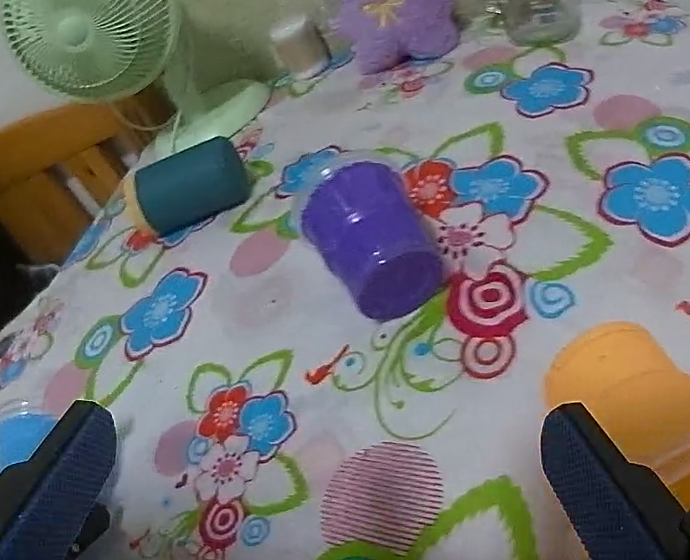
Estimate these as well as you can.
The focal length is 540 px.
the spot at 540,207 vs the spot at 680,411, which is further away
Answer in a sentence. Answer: I think the spot at 540,207.
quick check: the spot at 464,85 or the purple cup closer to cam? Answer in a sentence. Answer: The purple cup is in front.
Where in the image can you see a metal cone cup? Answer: I'd need a view that shows the metal cone cup, and this one doesn't.
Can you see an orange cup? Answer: yes
